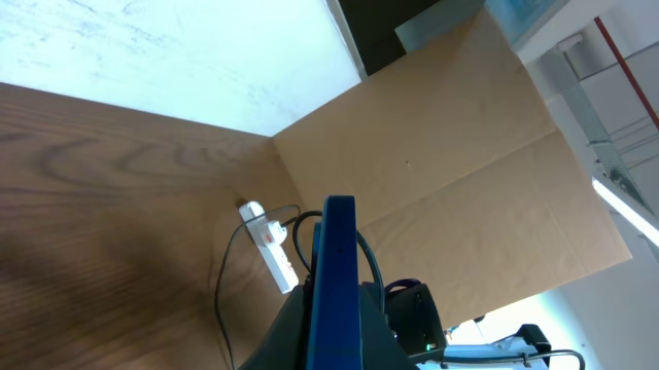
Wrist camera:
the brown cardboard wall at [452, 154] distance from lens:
0.99 m.
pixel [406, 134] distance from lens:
1.02 m.
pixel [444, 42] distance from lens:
0.97 m.
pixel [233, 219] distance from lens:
0.67 m.
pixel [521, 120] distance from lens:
0.93 m.
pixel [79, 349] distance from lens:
0.31 m.
